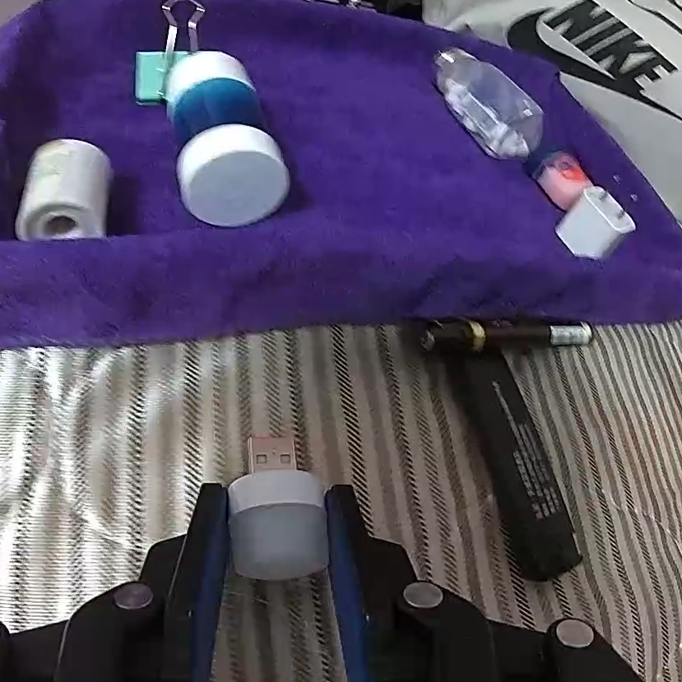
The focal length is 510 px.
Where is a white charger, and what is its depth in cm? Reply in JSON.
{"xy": [275, 503], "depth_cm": 10.7}
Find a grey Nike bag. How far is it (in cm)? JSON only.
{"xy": [591, 13], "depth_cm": 23.1}
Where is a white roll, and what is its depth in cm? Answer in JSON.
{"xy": [65, 199], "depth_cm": 13.8}
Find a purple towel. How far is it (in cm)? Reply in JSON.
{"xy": [344, 80], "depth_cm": 25.0}
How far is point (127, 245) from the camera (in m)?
0.124
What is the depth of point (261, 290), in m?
0.140
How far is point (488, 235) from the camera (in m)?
0.204
